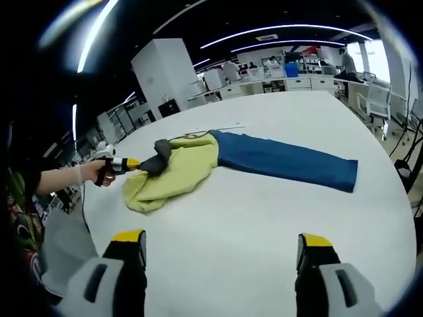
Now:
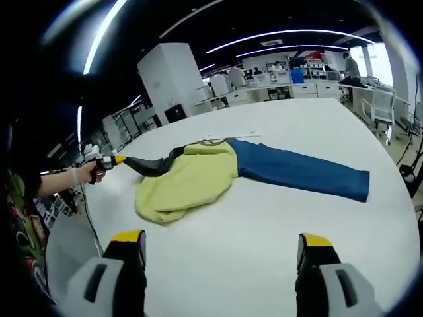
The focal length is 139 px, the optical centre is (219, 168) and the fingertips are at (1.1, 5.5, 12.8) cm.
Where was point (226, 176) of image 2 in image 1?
[206, 166]
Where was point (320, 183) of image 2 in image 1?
[303, 173]
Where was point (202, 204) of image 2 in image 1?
[181, 193]
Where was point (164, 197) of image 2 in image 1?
[147, 187]
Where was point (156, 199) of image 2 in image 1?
[140, 190]
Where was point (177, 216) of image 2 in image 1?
[157, 205]
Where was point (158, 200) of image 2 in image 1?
[142, 191]
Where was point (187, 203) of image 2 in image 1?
[167, 192]
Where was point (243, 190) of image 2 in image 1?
[221, 179]
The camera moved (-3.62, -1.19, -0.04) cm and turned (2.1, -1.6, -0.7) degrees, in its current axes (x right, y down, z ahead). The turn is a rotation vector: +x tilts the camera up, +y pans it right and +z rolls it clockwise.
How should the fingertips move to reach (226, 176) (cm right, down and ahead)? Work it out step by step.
Same point in image 1: (206, 166)
Lens distortion: small
Corrected for the turn = (206, 166) rotated by (-2.1, 1.6, 0.7) degrees = (210, 171)
Disparity in x = 210 − 226 = -16 px
Pixels from centre = 210 − 219 = -9 px
Depth = (focal length × move right − pixels from centre × move ahead) ÷ disparity = (139 × (-3.62) − (-9) × (-0.04)) ÷ (-16) = (-503.18 − 0.36) ÷ (-16) = -503.54 ÷ (-16) = 31.5 cm
Right of the camera = (x − centre x) × depth ÷ focal length = (226 − 219) × 31.5 ÷ 139 = 1.6 cm
Down from the camera = (y − centre y) × depth ÷ focal length = (176 − 168) × 31.5 ÷ 139 = 1.8 cm
Offset = (right, down, depth) − fingertips = (1.6, 1.8, 31.5) − (1.1, 5.5, 12.8) = (0.5, -3.7, 18.7) cm
Between the fingers? no
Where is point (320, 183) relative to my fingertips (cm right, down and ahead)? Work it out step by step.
Same point in image 1: (303, 173)
Lens distortion: too large to triangulate
Estimated depth ≈ 21.8 cm
Right of the camera ≈ 19.5 cm
Down from the camera ≈ 2.9 cm
Offset = (right, down, depth) − fingertips = (19.5, 2.9, 21.8) − (1.1, 5.5, 12.8) = (18.4, -2.6, 9.0) cm
Between the fingers? no
